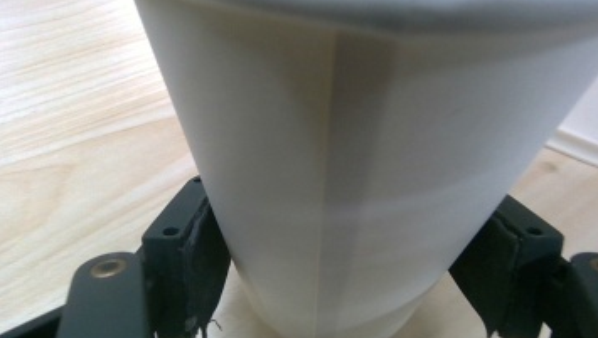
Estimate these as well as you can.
From the point at x=117, y=174, how far is the point at x=68, y=74? (Unit: meters) Tell me briefly.
Answer: Estimated: 0.072 metres.
Say which is nearer to the lens: the point at x=68, y=74 or the point at x=117, y=174. Tell me briefly.
Answer: The point at x=117, y=174 is the nearer one.
camera to the point at x=14, y=42 distance pls
(Unit: meters) Tell me briefly.
Answer: Approximately 0.194 metres.
does the point at x=128, y=24 sit further than 0.11 metres away from the lens
Yes or no?
Answer: yes
How much distance separates the camera from the point at x=7, y=328? (Unit: meters) Tell me briefly.
Answer: Roughly 0.113 metres from the viewpoint.
Determine the distance from the point at x=128, y=24 to the point at x=172, y=194. (Unit: meters) Tell me briefly.
Answer: It's about 0.122 metres.
Please verify whether the lens is less than 0.1 metres from the point at x=539, y=189. Yes or no?
Answer: no
Compute the norm of the vector from the point at x=7, y=328 to the point at x=14, y=42. (Unit: meters) Tell me briefly.
Answer: That's roughly 0.154 metres.
